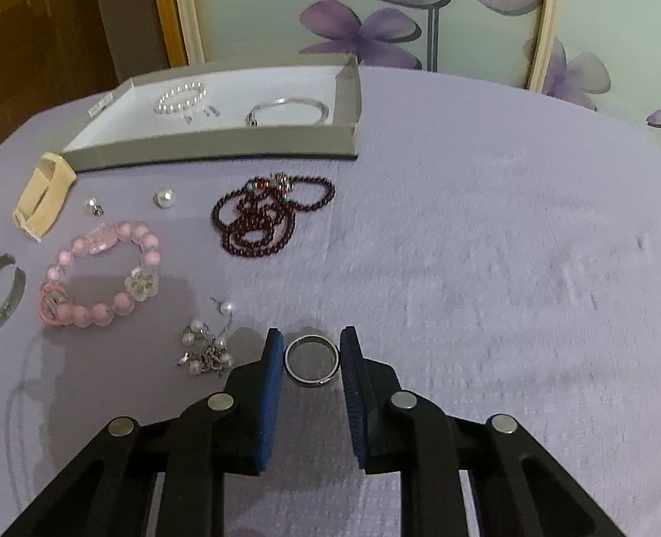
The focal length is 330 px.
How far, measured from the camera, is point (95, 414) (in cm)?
11.2

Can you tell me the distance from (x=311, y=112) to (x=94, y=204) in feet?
0.651

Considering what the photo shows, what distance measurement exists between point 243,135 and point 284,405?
17.4 cm

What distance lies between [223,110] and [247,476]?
302 mm

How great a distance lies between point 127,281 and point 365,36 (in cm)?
70.1

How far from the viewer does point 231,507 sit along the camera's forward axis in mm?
96

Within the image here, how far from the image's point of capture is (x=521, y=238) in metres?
0.178

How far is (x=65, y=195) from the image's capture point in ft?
0.698

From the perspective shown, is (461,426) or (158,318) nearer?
(461,426)

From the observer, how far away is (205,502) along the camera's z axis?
45 millimetres

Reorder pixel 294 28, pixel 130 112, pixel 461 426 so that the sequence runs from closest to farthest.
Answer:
pixel 461 426 → pixel 130 112 → pixel 294 28

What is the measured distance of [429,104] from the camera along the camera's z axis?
0.293 meters

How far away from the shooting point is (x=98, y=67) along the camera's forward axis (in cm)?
120.5

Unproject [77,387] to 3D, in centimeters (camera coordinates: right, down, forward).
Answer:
(-12.2, 6.0, 11.9)

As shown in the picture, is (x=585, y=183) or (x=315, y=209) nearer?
(x=315, y=209)

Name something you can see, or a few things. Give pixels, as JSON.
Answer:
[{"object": "silver ring", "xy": [311, 359]}, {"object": "dark red bead string", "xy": [267, 215]}]

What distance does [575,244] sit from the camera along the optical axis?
17.5 cm

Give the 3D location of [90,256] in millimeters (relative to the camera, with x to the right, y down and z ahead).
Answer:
(-151, -6, 170)
